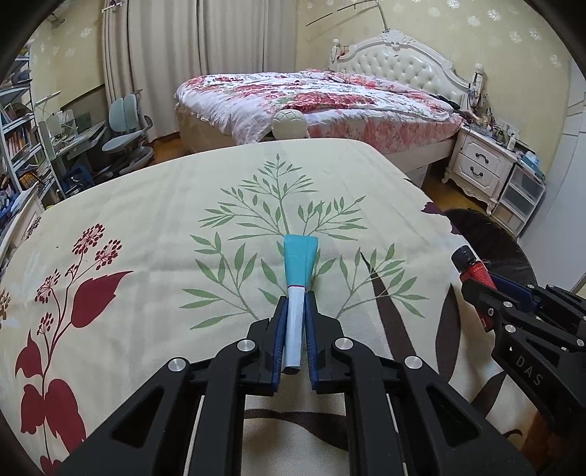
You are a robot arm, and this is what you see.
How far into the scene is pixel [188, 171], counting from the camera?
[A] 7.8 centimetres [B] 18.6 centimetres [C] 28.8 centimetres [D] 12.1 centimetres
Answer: [C] 28.8 centimetres
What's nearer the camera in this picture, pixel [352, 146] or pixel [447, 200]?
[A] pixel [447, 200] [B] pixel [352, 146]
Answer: [B] pixel [352, 146]
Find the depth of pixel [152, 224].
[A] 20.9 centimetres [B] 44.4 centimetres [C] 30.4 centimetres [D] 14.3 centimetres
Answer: [A] 20.9 centimetres
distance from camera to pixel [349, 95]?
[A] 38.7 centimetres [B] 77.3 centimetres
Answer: [B] 77.3 centimetres
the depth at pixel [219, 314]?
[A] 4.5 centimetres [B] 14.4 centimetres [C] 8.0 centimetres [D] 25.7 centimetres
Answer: [B] 14.4 centimetres
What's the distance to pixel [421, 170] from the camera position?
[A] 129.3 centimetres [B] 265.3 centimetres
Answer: [A] 129.3 centimetres
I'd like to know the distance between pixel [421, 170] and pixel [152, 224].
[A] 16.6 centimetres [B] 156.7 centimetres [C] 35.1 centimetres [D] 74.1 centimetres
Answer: [B] 156.7 centimetres
